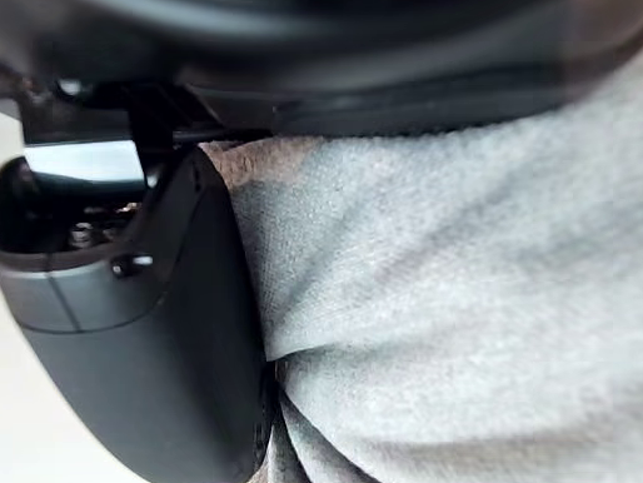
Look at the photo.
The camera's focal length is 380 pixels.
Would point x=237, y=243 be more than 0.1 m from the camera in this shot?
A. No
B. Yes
A. No
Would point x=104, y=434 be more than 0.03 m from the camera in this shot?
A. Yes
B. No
A. Yes
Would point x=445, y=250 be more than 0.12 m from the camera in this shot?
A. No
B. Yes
A. No
